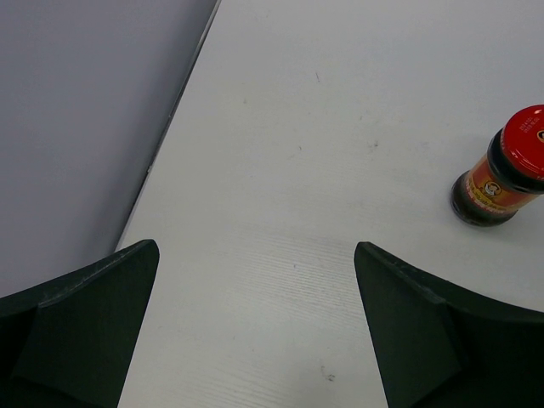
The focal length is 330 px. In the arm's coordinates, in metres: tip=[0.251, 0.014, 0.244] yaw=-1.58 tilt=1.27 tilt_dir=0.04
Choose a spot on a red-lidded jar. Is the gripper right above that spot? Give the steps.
Red-lidded jar: pixel (505, 180)
Where the gripper would land: (294, 304)
Gap right in the image ≈ 0.185 m
Gap up in the image ≈ 0.085 m
Image right, in the arm's axes = (cos(yaw), sin(yaw)) = (cos(-1.58), sin(-1.58)) = (-0.009, -1.000)
Image up, in the arm's axes = (-sin(yaw), cos(yaw)) = (1.000, -0.009)
Move = gap right * image right + gap up * image up = 0.185 * (-0.009, -1.000) + 0.085 * (1.000, -0.009) = (0.083, -0.186) m
New position = tip + move = (0.251, 0.014) + (0.083, -0.186) = (0.334, -0.172) m
Distance to move = sqrt(0.083^2 + (-0.186)^2) = 0.204 m
Lined up (within 0.02 m)? 0.204 >= 0.02, so no
